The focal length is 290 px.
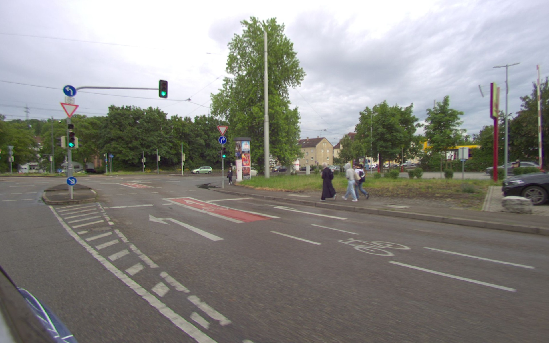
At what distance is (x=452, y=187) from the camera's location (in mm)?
13940

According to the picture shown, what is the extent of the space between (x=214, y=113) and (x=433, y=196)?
2684cm

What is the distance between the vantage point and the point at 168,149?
199 feet

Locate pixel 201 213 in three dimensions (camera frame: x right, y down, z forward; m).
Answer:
(-2.48, 1.51, 10.32)

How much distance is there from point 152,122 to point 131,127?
160 inches

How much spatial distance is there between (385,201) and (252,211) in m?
5.49

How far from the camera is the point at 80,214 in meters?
9.91

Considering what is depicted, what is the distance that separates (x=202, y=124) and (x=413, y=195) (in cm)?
6130

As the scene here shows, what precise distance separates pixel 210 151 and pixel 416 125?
1744 inches

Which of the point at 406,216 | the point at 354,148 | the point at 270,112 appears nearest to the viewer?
the point at 406,216

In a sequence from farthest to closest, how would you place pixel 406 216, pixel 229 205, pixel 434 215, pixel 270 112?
pixel 270 112, pixel 229 205, pixel 406 216, pixel 434 215

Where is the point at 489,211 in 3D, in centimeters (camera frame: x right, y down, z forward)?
(647, 119, 842)

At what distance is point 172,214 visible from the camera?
1005 centimetres

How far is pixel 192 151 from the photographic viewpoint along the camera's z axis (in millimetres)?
66992

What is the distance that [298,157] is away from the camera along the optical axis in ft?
110

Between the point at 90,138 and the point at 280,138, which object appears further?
the point at 90,138

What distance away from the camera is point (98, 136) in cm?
5720

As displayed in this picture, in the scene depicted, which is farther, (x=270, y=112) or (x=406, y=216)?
(x=270, y=112)

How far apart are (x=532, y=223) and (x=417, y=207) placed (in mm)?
3263

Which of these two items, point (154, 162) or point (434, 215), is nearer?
point (434, 215)

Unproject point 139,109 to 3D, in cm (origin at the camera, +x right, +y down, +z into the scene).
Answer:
(-2720, -1241, 5953)

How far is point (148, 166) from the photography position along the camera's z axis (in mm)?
59547

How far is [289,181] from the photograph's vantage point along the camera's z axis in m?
22.9
